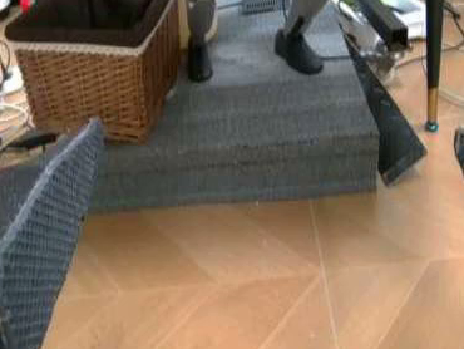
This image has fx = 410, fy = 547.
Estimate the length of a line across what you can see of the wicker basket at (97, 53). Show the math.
Physical size ≈ 44.6 cm
Edges: (14, 53), (179, 53)
Size in pixels = 179 − 14 = 165 px
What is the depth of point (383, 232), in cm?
82.5
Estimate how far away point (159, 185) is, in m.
0.95
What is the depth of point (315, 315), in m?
0.71
